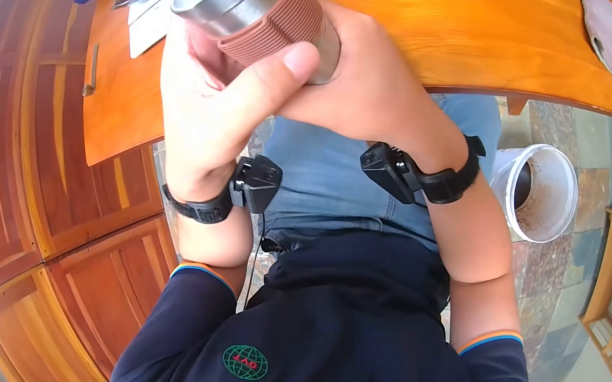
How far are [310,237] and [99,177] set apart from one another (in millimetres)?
1128

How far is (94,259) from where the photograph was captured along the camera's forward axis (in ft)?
2.65

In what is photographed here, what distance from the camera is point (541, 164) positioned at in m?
0.61

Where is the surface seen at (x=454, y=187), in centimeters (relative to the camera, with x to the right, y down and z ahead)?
(11.2, -0.5, 17.0)

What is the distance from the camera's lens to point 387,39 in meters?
0.13

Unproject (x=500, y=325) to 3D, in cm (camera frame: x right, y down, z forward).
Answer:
(20.6, 13.6, 18.0)

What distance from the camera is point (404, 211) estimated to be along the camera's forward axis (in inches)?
14.45

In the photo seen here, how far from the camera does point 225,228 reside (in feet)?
0.80

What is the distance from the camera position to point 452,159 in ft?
0.52

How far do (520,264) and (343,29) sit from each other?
3.867 ft

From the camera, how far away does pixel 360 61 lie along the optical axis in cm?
13.1

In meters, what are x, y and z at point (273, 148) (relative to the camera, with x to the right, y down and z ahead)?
(-0.060, -0.080, 0.466)

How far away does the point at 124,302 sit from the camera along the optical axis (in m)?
0.82

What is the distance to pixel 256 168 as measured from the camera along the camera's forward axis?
208mm
